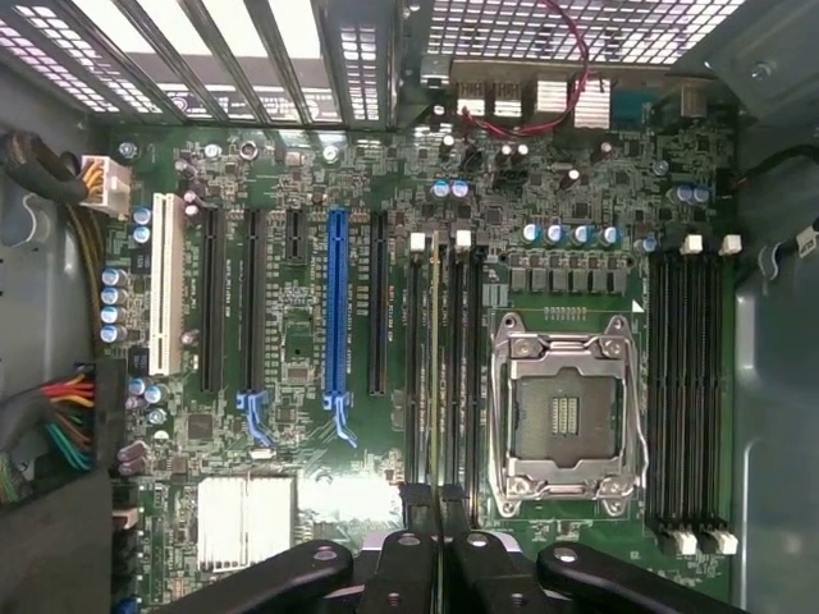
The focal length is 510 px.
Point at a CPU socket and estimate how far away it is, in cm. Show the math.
Location: (564, 409)
Endpoints: (566, 333), (568, 498)
Apparent size = √((568 - 566)² + (498 - 333)²) = 165 px
Actual size ≈ 8.3 cm
Depth = focal length · actual size / apparent size = 510 · 8.3 / 165 = 25.7 cm
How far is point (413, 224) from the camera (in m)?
0.254
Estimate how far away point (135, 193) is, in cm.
24.8
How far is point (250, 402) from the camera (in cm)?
23.5
